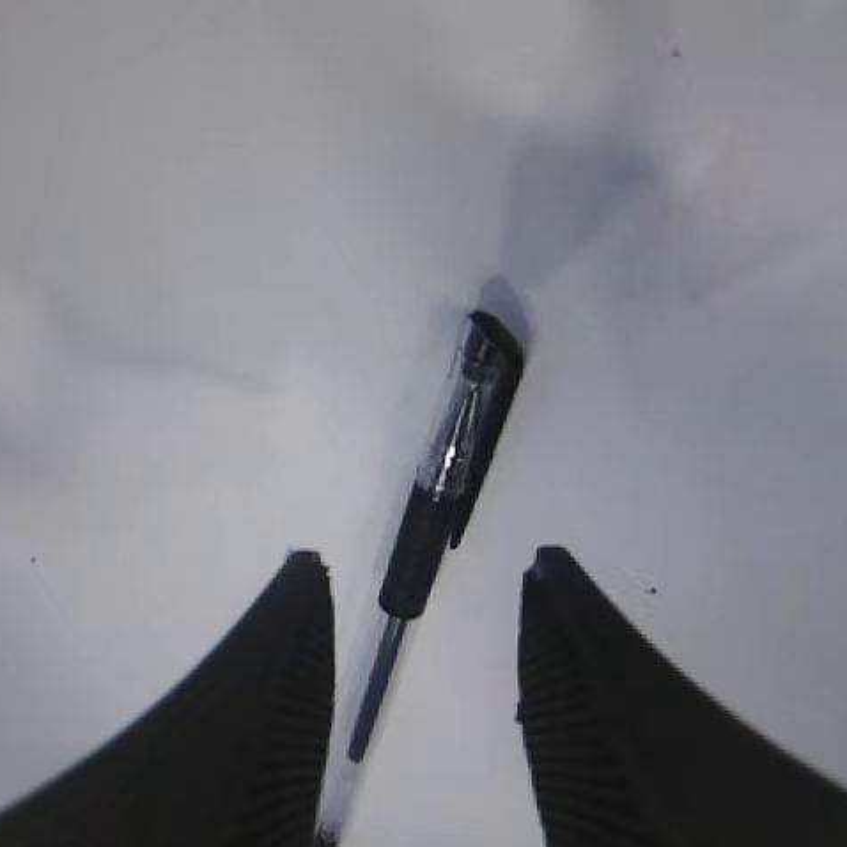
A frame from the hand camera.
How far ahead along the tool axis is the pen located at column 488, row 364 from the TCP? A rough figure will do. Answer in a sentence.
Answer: The forward distance from the fingertips along the approach axis to the pen located at column 488, row 364 is 0.05 metres.
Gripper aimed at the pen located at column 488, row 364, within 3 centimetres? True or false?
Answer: True.
